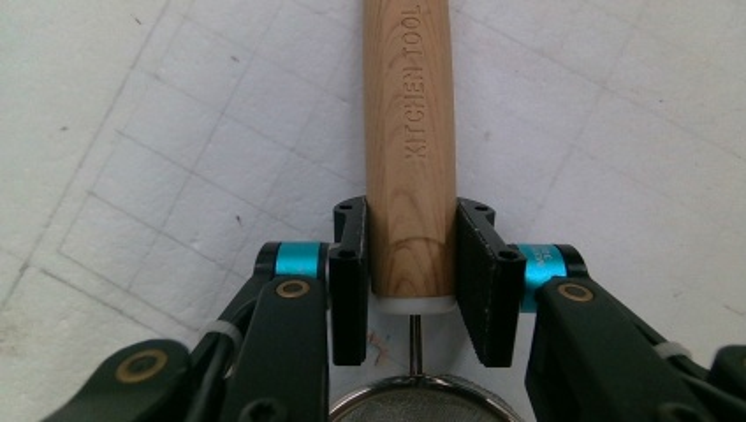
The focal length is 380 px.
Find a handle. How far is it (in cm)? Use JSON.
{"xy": [410, 148], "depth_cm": 8.0}
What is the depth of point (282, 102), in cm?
11.1
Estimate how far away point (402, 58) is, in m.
0.083
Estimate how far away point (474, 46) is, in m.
0.111
